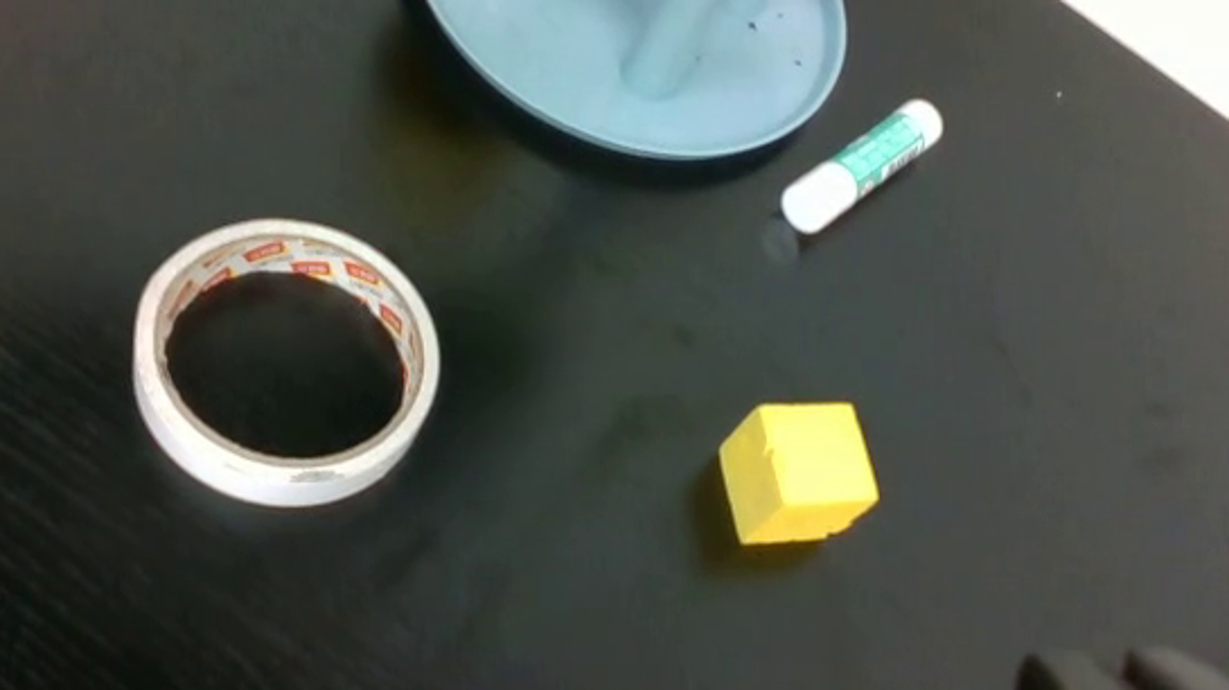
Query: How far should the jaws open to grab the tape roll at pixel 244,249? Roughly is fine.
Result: 0.09 metres
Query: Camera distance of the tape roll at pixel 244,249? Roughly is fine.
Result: 0.45 metres
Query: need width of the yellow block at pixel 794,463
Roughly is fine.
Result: 0.05 metres
